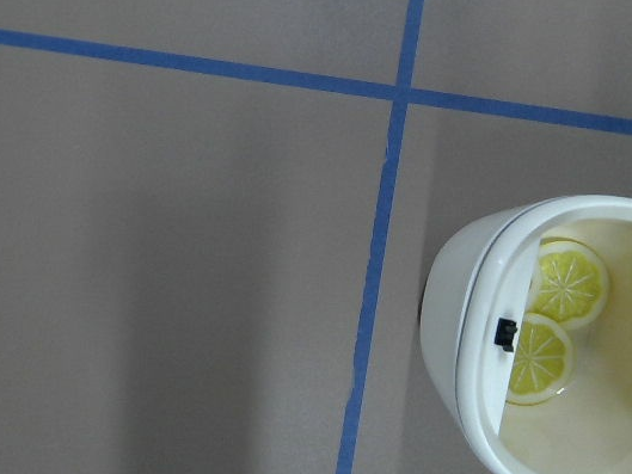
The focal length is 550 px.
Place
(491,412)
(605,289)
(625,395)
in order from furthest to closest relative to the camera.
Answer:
(605,289) → (625,395) → (491,412)

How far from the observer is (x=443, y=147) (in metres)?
0.366

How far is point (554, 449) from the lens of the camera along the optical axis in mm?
317

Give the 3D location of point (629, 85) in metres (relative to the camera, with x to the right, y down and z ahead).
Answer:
(0.206, -0.100, 0.365)

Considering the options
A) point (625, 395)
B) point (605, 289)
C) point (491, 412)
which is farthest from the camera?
point (605, 289)

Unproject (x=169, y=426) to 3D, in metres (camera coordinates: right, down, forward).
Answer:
(-0.098, 0.126, 0.367)

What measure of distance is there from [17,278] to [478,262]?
299mm

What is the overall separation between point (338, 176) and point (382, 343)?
0.115m

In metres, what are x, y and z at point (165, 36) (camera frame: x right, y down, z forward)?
(-0.100, -0.134, 0.366)

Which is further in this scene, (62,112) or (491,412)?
(62,112)

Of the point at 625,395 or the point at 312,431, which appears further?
the point at 312,431

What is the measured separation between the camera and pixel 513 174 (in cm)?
36.6

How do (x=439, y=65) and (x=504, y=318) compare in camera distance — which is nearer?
(x=504, y=318)

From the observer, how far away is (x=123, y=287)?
14.46 inches

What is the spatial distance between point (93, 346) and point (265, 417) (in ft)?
0.406

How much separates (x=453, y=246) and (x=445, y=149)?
0.077m

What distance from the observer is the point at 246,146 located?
366 mm

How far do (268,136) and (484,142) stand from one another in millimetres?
143

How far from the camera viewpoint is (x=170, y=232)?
14.45 inches

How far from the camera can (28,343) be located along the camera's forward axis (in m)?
0.368

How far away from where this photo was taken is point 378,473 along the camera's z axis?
367mm

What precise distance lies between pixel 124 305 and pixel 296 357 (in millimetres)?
120

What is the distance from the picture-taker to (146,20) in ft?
1.203
